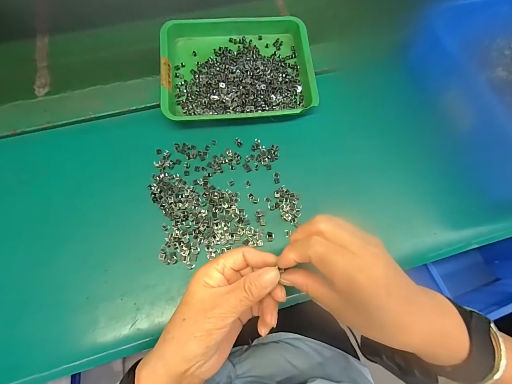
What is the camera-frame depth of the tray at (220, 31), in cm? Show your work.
Opposite edges: (159, 71), (313, 65)
Actual size across the line of sight ≈ 22.6 cm
Size in pixels = √((313 - 159)² + (71 - 65)²) = 154 px
Focal length ≈ 250 px
Distance = focal length · actual size / size in pixels = 250 · 22.6 / 154 = 36.7 cm
